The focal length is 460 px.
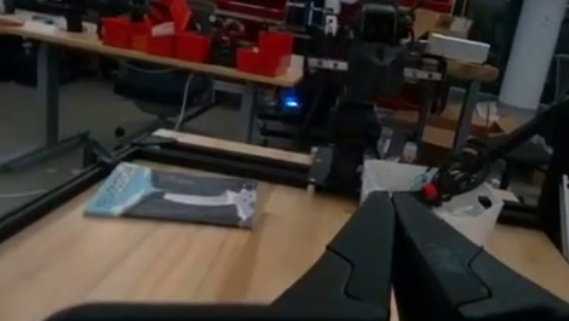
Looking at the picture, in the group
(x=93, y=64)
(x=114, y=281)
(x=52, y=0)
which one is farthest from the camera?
(x=93, y=64)

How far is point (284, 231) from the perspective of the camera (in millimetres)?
651

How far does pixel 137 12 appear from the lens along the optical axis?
2454mm

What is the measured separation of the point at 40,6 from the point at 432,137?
270.7 cm

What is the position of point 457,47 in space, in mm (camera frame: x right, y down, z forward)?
(884, -578, 2246)

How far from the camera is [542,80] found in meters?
4.613

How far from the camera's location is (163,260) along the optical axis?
0.555m

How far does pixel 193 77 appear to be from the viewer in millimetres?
3056

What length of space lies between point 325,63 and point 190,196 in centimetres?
28.7

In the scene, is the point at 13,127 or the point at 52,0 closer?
the point at 52,0

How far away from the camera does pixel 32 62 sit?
14.079 ft

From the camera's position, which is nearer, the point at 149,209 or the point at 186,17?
the point at 149,209

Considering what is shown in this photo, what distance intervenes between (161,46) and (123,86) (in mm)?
1082

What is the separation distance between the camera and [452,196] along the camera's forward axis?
2.257 feet

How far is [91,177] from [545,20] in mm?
5123

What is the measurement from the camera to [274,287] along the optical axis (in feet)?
1.720

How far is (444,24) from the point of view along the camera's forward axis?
2.797 metres

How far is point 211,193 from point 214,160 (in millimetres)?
126

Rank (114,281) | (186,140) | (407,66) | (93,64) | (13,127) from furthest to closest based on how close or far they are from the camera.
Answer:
(93,64) → (13,127) → (186,140) → (407,66) → (114,281)

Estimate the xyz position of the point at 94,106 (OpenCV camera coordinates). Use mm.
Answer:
(-1550, -456, 4075)

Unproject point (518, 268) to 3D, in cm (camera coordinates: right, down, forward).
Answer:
(33.0, 15.4, 61.8)

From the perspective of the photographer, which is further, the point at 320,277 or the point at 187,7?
the point at 187,7

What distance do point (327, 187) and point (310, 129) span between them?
9.689 ft
